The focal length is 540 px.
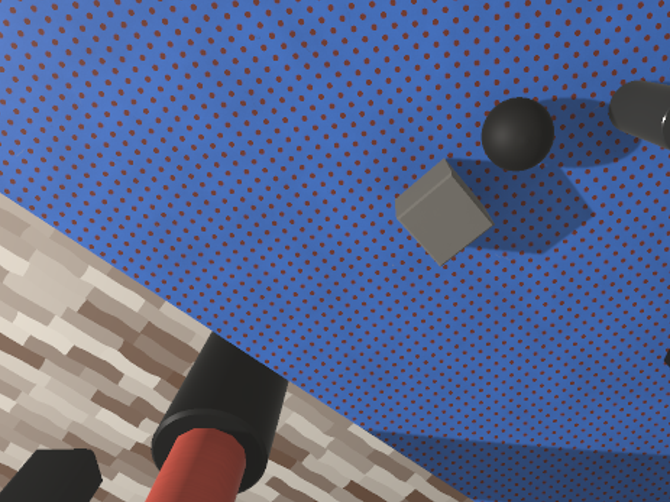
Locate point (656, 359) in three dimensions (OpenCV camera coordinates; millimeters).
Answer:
(250, 84, 389)

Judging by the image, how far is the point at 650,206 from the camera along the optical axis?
34.8 cm

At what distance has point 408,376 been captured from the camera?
0.41 m

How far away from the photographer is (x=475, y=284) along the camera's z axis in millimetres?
379

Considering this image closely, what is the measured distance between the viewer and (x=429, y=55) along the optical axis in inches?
12.92

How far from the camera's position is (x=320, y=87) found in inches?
13.42

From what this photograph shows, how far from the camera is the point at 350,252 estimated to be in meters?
0.38

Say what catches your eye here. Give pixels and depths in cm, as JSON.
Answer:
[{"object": "cube", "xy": [442, 213], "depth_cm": 31.9}, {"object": "cylinder", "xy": [667, 115], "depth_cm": 26.0}, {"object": "ball", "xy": [517, 133], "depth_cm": 29.9}]

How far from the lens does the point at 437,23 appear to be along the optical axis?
1.055 ft

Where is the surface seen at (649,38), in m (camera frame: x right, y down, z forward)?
(0.189, -0.127, 0.313)

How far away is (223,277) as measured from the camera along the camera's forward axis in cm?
39.3
